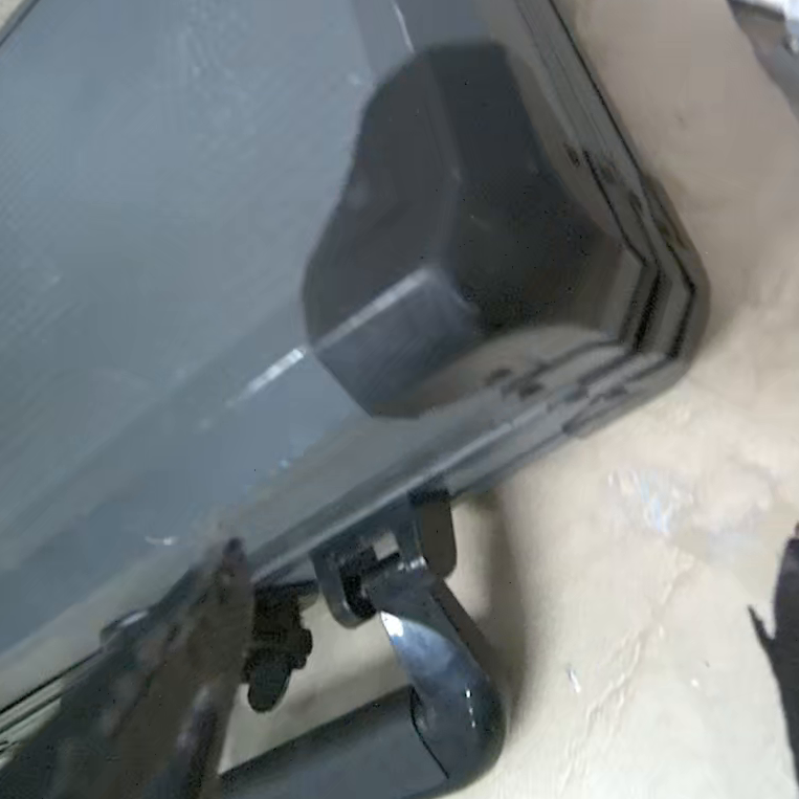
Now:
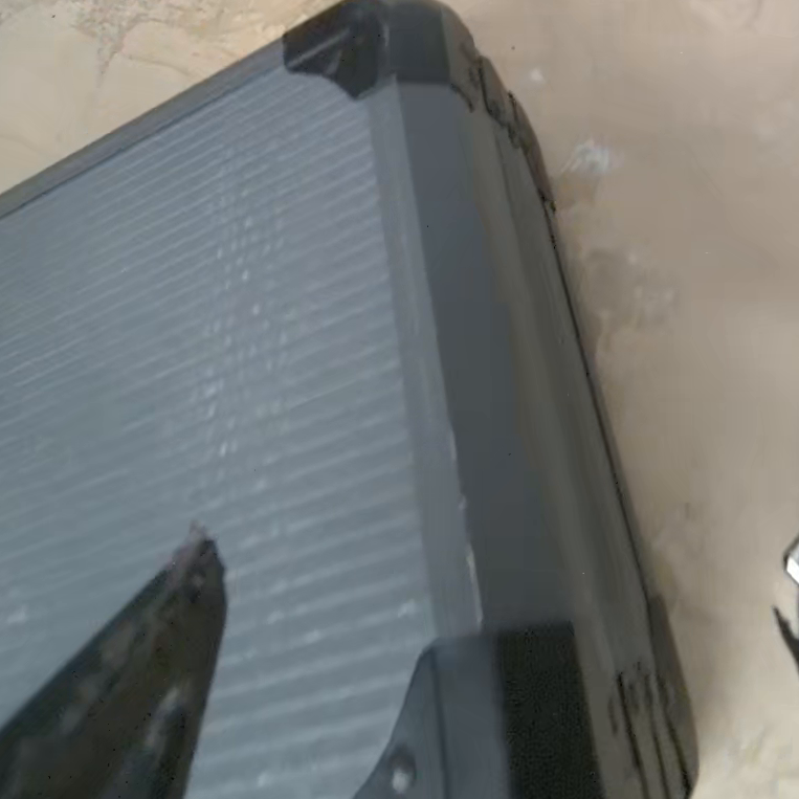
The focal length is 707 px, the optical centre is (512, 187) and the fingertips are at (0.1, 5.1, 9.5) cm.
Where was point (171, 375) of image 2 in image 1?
[153, 56]
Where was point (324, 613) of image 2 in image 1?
[286, 126]
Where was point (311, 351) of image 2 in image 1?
out of view
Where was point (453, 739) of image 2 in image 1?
[397, 140]
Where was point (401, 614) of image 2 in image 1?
[347, 87]
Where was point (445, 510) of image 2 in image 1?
out of view
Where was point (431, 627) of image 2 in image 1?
[372, 81]
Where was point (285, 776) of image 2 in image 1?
[267, 255]
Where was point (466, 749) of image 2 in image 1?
[409, 140]
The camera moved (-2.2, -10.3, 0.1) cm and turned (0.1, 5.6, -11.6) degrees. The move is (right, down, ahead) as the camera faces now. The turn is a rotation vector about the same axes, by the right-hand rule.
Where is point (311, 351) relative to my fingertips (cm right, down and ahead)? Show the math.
Same point in image 1: out of view, so can't triangulate
Depth ≈ 17.4 cm
Right of the camera ≈ -4.9 cm
Down from the camera ≈ 3.8 cm
From the fingertips = (right, down, depth) - fingertips = (-4.9, 3.8, 17.4) - (0.1, 5.1, 9.5) = (-5.0, -1.3, 7.9) cm
Between the fingers? no
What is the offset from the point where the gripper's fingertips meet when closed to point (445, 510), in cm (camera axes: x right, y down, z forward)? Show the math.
Same point in image 1: out of view, so can't triangulate
Depth ≈ 14.5 cm
Right of the camera ≈ -1.4 cm
Down from the camera ≈ 6.2 cm
From the fingertips = (right, down, depth) - fingertips = (-1.4, 6.2, 14.5) - (0.1, 5.1, 9.5) = (-1.5, 1.1, 5.0) cm
Between the fingers? no
